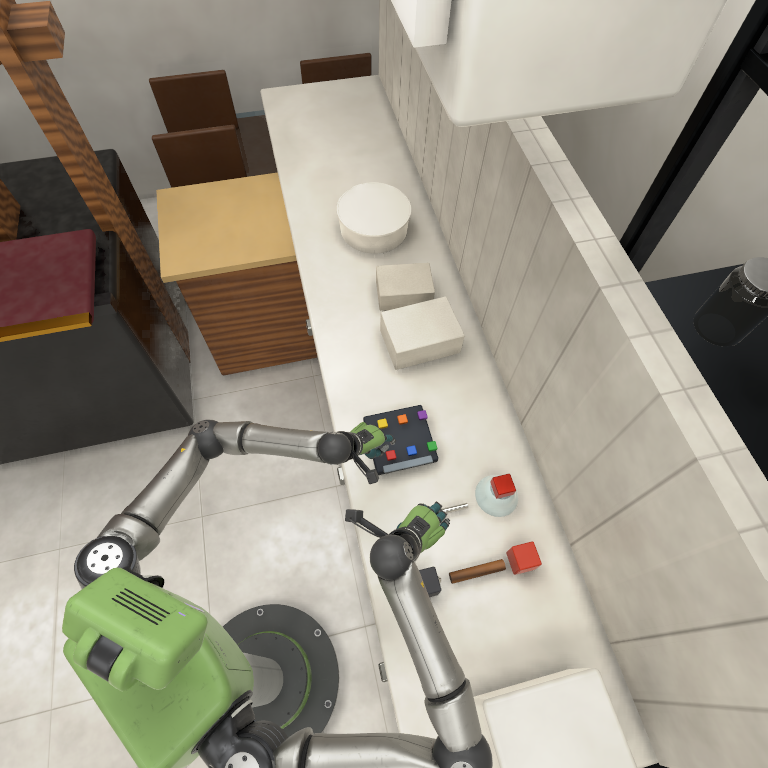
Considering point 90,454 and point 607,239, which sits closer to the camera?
point 607,239

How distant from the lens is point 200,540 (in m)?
2.282

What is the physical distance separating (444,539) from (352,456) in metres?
0.391

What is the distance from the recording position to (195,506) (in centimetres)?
235.4

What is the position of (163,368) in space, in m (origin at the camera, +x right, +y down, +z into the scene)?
(-0.915, -0.064, 2.192)

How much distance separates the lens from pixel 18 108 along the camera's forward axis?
8.793ft

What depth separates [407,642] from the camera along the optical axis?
2.817 ft

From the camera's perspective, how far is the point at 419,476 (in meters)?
1.482

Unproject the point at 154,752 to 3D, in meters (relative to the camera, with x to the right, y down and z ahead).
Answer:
(-0.358, 0.575, 0.824)

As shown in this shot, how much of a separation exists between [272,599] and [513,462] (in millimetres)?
1251

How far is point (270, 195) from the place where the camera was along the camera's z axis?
7.149 feet

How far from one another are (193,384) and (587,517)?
2.035 m

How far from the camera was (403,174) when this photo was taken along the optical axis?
2096mm

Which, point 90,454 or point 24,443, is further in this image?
point 90,454

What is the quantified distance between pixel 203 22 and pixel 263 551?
2507 mm

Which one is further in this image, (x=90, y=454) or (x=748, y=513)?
(x=90, y=454)

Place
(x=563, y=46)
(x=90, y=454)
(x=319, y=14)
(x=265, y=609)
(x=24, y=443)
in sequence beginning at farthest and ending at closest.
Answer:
(x=319, y=14) → (x=90, y=454) → (x=24, y=443) → (x=265, y=609) → (x=563, y=46)

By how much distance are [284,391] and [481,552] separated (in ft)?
5.012

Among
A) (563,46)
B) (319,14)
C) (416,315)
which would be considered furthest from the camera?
(319,14)

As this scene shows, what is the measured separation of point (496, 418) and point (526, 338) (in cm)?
28.9

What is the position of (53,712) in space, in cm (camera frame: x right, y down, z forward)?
(-123.0, 122.2, 196.5)

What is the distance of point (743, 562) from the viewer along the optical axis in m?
0.793

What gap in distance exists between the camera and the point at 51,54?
4.682 ft
